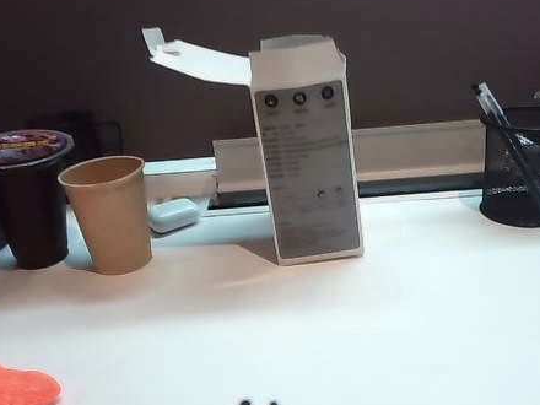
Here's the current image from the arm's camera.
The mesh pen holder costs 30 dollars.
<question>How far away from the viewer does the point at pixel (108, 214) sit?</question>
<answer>502 mm</answer>
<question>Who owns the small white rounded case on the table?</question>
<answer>Can't tell from the photo.</answer>
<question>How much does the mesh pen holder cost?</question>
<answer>The mesh pen holder costs 30 dollars.</answer>
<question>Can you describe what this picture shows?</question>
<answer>A white tabletop against a dark wall holds a dark sealed cup, a tan cup, a small white rounded case, an open box, and a black mesh holder with pens, with part of something orange-red at the left edge.</answer>
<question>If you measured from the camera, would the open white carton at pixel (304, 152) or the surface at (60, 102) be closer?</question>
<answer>the open white carton at pixel (304, 152)</answer>
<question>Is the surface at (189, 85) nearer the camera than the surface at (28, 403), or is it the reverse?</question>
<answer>the surface at (28, 403)</answer>
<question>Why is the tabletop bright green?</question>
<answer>It isn't green; it's white.</answer>
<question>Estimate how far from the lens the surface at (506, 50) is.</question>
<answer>678 mm</answer>
